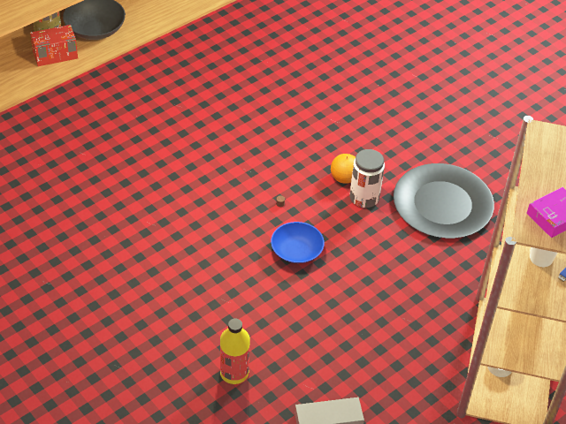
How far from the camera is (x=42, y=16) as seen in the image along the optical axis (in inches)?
121.87

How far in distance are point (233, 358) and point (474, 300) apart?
63.2 centimetres

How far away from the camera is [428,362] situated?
2.73 meters

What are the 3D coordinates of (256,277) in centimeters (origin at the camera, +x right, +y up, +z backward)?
(-6.5, -15.9, -287.2)

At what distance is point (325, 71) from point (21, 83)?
0.85m

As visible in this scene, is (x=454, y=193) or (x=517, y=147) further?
(x=454, y=193)

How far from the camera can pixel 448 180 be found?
3.10m

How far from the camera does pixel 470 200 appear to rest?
3.06m

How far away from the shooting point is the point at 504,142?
3.21 metres

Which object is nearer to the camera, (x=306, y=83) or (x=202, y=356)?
(x=202, y=356)

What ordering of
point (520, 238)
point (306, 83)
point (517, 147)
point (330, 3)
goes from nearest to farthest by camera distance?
1. point (520, 238)
2. point (517, 147)
3. point (306, 83)
4. point (330, 3)

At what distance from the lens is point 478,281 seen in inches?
113.90

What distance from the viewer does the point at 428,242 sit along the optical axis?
9.740ft

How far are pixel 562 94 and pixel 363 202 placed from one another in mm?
739

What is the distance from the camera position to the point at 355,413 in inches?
101.93

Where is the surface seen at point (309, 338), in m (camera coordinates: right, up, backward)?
(0.063, -0.294, -2.759)

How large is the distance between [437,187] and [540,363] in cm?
72.1
